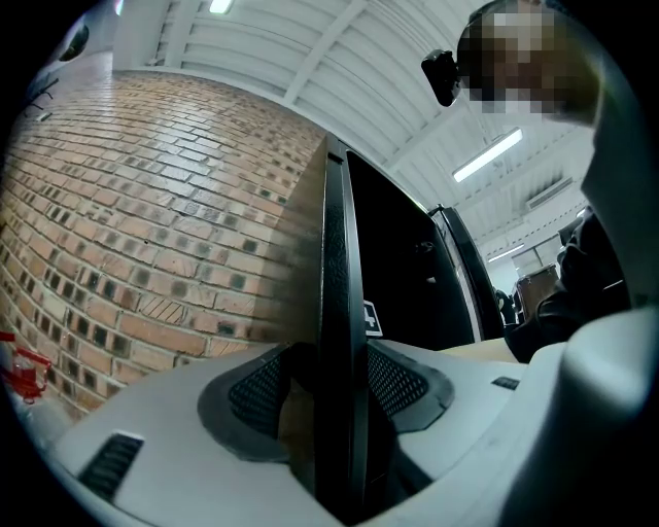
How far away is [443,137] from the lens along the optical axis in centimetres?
135.0

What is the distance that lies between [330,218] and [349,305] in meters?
0.07

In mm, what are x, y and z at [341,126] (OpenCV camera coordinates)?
(120, -1507, 1404)

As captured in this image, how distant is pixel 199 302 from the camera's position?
299 mm

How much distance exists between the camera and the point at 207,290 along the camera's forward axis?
1.049ft

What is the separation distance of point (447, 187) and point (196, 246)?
2929 mm

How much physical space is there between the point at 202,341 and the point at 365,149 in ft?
7.19

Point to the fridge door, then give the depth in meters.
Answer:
(335, 258), 0.114 meters

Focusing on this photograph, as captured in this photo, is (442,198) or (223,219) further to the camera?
(442,198)

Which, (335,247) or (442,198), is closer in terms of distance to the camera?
(335,247)

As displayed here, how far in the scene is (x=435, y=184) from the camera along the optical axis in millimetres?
1941

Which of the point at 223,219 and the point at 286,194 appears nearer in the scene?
the point at 223,219

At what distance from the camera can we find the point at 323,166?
0.513 ft

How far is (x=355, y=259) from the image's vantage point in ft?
0.39

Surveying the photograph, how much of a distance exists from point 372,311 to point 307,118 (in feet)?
5.22

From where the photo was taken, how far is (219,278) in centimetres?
34.8

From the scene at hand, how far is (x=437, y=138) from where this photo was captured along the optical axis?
4.531 feet

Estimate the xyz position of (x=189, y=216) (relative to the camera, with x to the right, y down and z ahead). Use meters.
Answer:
(-0.400, -0.127, 0.344)
